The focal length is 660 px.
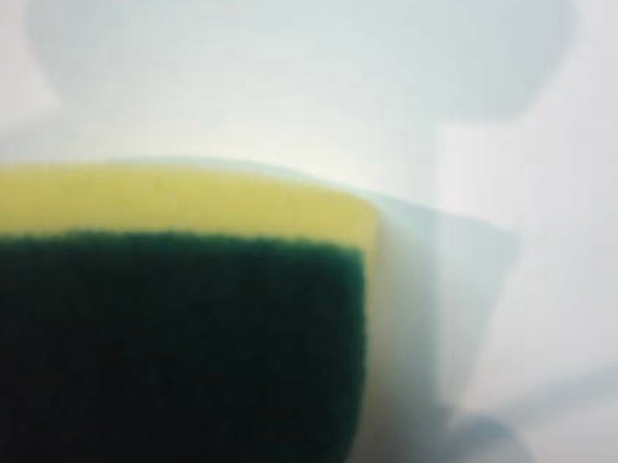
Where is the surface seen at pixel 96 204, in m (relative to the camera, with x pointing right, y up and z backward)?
(-0.036, 0.005, -0.111)

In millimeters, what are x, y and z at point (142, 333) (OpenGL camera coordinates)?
(-26, -16, -106)

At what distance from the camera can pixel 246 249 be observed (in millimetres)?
102

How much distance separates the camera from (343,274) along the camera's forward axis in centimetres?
9.7

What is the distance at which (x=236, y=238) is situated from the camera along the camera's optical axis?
10.3 centimetres

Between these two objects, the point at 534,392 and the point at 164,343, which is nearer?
the point at 534,392

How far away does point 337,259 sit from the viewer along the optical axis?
98 mm

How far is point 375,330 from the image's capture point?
95 mm

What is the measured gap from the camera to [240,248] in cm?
10.2

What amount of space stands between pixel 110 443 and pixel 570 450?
0.069 metres

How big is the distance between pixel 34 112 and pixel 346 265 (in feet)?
0.188

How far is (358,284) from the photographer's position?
9.7cm

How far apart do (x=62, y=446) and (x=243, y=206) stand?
0.049 metres

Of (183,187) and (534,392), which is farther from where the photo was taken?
(183,187)

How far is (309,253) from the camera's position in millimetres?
99

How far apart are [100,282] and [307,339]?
35 mm

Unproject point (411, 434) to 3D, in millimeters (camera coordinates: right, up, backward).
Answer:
(14, -28, -90)

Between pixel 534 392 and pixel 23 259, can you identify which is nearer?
pixel 534 392

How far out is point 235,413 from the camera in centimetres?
10.2
